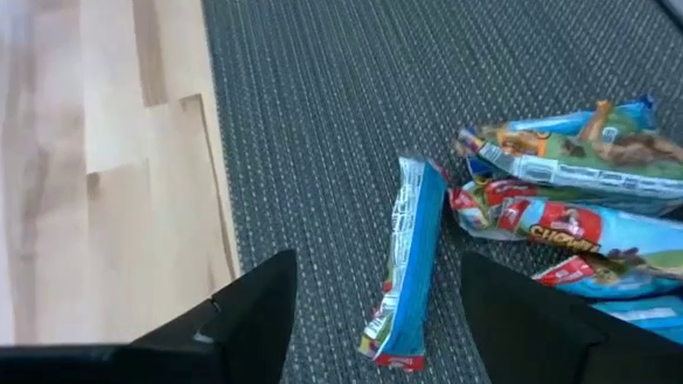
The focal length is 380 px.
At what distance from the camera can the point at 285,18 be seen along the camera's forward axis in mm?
313

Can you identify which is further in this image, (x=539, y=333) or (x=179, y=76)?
(x=179, y=76)

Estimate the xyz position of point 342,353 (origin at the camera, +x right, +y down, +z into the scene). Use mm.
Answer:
(1, 90, 210)

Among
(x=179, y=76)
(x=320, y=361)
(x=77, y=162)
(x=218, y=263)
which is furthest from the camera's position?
(x=179, y=76)

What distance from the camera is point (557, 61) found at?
28.5cm

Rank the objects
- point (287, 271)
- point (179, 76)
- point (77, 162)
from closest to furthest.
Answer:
1. point (287, 271)
2. point (77, 162)
3. point (179, 76)

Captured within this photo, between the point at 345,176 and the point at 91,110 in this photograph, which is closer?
the point at 345,176

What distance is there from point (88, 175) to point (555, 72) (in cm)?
34.4

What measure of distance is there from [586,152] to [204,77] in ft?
0.862

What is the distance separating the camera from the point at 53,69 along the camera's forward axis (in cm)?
30.1

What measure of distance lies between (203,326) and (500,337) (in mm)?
62

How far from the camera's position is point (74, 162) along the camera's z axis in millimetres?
266

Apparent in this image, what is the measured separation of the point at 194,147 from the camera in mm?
267

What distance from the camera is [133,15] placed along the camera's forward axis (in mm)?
320

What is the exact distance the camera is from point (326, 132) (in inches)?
10.53

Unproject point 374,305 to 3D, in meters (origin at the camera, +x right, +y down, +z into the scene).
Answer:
(0.019, 0.066, 0.220)

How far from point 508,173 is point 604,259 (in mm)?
66

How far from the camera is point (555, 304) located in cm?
7.1

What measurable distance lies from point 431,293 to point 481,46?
0.196 m

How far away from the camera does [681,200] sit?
0.192 m

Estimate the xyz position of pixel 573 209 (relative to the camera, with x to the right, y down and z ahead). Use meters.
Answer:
(0.123, 0.009, 0.198)

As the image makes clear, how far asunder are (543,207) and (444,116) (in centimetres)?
9.9

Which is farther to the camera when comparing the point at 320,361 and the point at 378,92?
the point at 378,92
